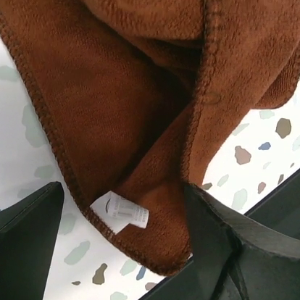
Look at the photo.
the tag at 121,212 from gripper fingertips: 2.5cm
